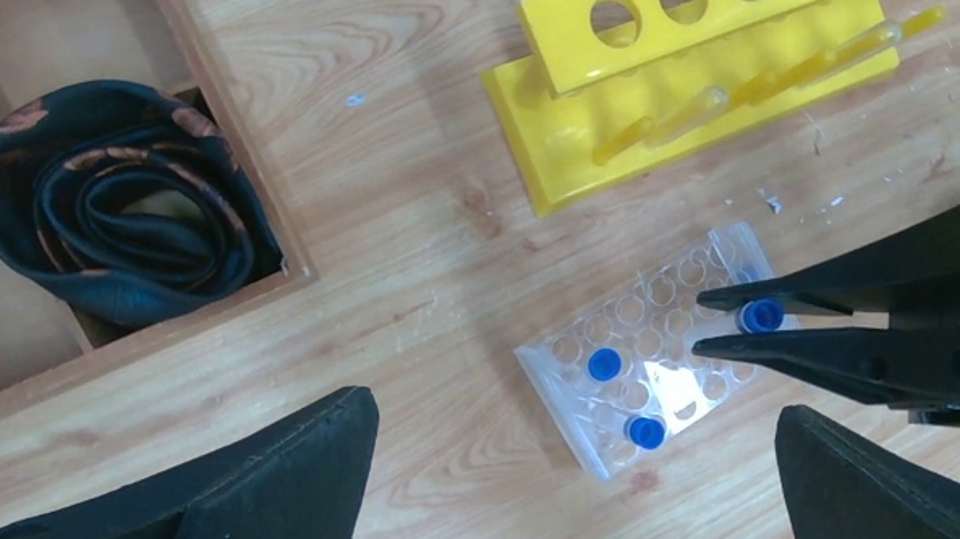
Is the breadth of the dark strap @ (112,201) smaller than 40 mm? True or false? false
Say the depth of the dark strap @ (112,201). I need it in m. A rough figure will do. 0.27 m
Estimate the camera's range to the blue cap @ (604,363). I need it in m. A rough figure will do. 0.29 m
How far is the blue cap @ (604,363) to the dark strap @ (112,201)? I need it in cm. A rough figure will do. 21 cm
